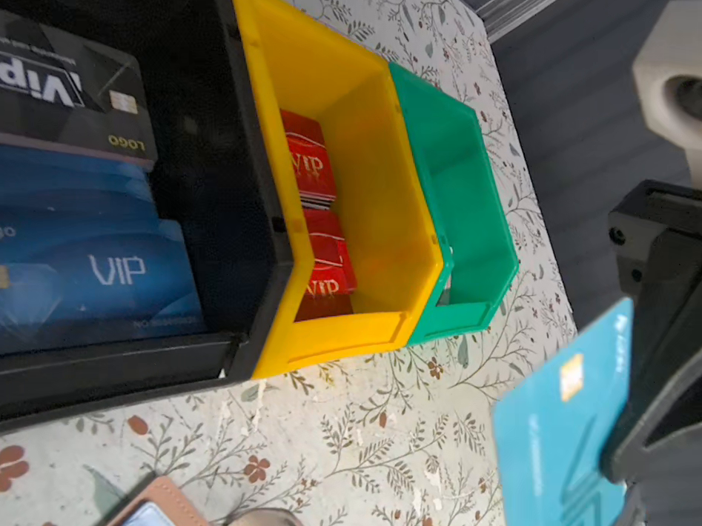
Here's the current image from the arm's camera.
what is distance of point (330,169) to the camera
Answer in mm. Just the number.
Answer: 369
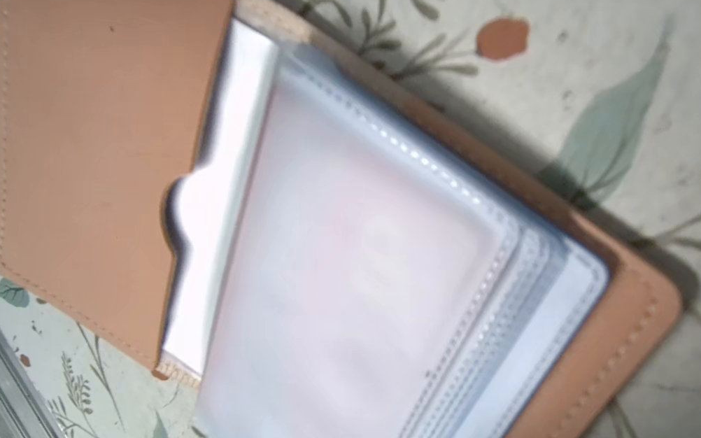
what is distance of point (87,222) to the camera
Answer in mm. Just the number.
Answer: 142
